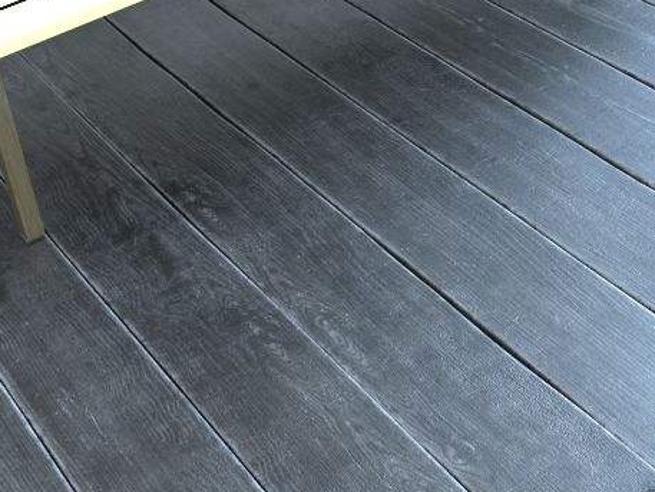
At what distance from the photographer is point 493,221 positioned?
5.62 ft

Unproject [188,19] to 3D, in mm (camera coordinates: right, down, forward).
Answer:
(-246, -401, 2208)

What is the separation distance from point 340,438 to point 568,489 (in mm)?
250

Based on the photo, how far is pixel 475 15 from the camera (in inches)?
83.8

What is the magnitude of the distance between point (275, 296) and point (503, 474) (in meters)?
0.39

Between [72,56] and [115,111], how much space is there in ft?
0.68

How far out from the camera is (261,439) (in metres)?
1.44

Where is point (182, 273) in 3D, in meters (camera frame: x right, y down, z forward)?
(-0.19, 0.04, 1.68)

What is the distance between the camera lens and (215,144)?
6.24 feet

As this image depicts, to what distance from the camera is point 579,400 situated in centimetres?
146

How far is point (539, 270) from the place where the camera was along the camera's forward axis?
5.35 ft

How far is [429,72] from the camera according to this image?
2.01 metres

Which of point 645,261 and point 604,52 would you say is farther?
point 604,52

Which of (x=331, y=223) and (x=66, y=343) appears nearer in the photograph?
(x=66, y=343)

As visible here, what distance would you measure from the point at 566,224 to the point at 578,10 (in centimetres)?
55

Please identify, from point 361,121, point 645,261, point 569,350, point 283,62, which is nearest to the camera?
point 569,350

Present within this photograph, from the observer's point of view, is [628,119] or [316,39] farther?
[316,39]

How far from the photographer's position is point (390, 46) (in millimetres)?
2076

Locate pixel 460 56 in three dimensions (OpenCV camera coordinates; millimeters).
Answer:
(211, -303, 2035)

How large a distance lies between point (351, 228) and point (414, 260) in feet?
0.35

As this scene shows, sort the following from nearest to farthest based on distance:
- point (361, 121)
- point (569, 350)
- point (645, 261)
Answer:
1. point (569, 350)
2. point (645, 261)
3. point (361, 121)

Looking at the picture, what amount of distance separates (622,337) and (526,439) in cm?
20

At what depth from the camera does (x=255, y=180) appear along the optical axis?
1824 millimetres
